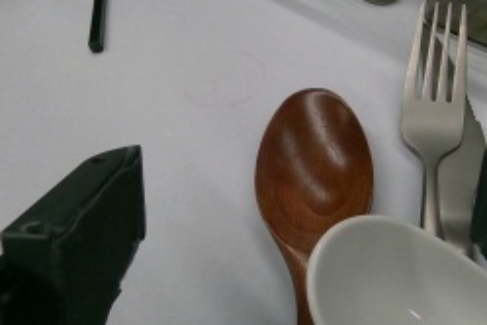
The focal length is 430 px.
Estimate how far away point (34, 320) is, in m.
0.062
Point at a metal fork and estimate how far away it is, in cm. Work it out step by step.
Location: (431, 102)
Opposite edges: (401, 117), (461, 122)
Apparent size = sqrt((461 - 401)^2 + (122 - 117)^2) = 60 px
Actual size ≈ 2.2 cm
Depth = focal length * actual size / apparent size = 430 * 2.2 / 60 = 15.8 cm
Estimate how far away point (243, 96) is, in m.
0.191
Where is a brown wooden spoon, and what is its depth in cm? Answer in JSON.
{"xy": [313, 171], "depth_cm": 14.5}
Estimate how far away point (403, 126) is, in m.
0.163
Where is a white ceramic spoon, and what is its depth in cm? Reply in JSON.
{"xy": [413, 314], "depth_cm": 10.9}
